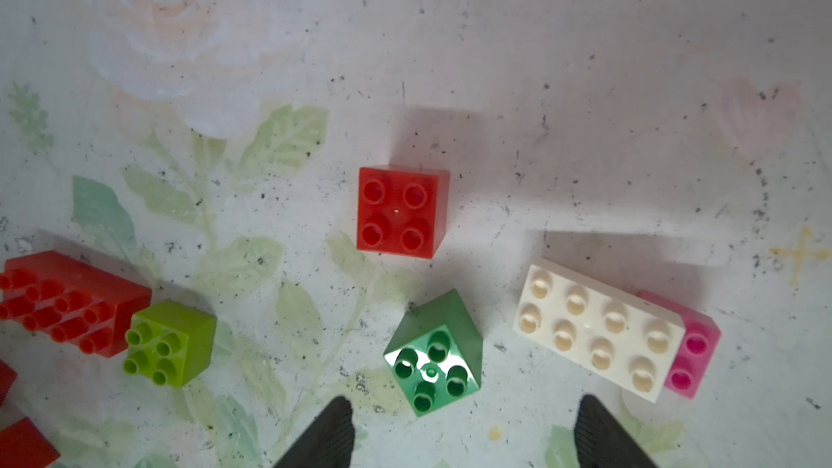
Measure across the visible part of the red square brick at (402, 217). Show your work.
Physical size ~ 3.2 cm
Opposite edges: (401, 255), (404, 170)
Size in pixels = sqrt((404 - 401)**2 + (255 - 170)**2) = 85 px
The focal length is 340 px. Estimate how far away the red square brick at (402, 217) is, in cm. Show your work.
Distance from the camera = focal length * physical size / size in pixels = 340 * 3.2 / 85 = 12.8 cm
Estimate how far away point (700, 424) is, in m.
0.181
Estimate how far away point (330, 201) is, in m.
0.179
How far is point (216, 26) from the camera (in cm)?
16.9
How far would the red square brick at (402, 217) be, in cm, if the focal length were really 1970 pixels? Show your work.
Distance from the camera = focal length * physical size / size in pixels = 1970 * 3.2 / 85 = 74.2 cm
